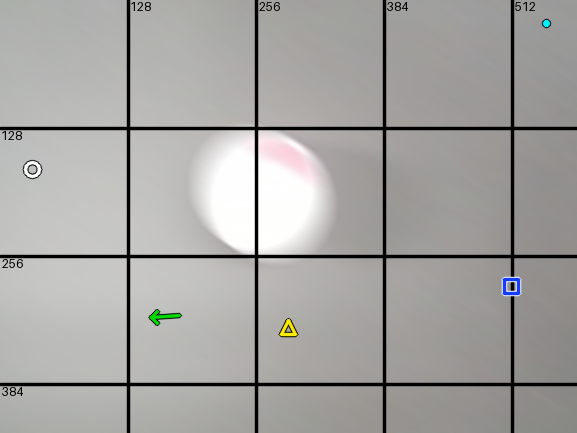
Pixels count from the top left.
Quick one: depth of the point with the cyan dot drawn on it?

About 54.1 cm from the camera.

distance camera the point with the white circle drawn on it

About 60.4 cm from the camera.

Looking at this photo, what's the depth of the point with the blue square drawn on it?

57.1 cm, roughly.

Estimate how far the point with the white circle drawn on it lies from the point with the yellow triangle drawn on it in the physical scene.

Estimated: 21.4 cm.

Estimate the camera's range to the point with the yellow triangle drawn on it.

Roughly 59.7 cm.

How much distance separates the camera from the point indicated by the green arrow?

61.0 cm.

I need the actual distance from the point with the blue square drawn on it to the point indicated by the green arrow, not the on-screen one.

Best guess: 26.6 cm.

